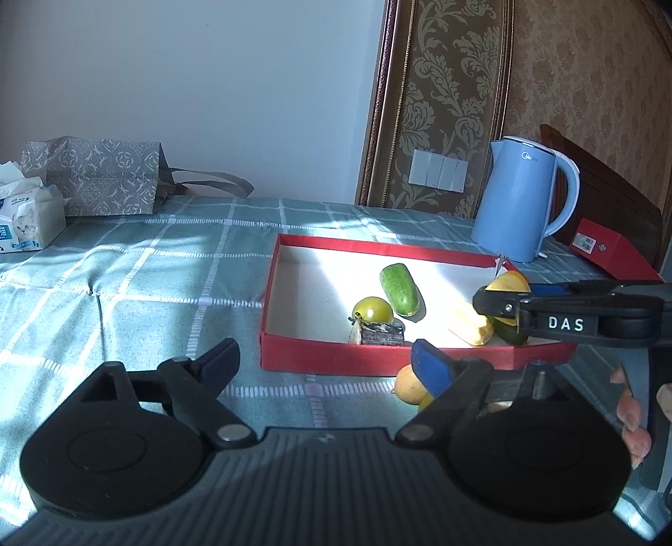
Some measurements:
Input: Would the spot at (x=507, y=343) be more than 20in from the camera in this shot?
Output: no
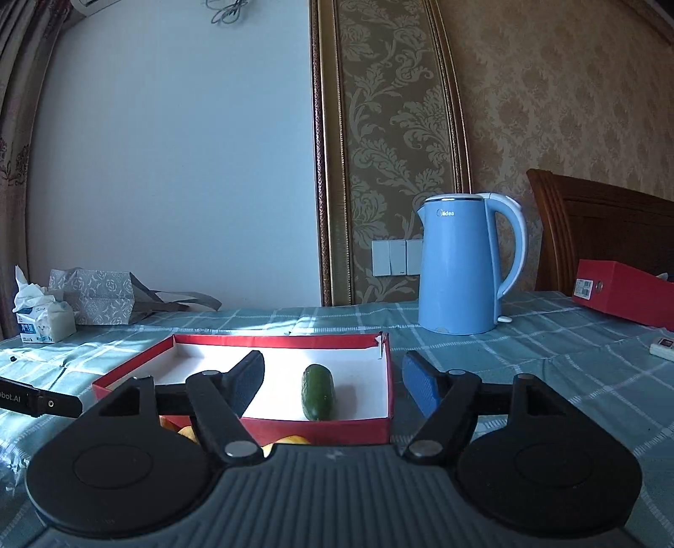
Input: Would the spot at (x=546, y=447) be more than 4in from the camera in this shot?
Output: no
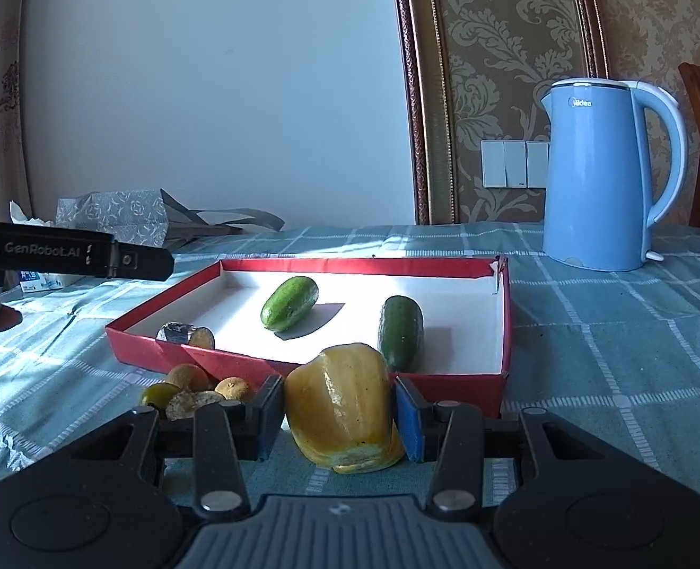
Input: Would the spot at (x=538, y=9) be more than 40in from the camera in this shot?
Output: no
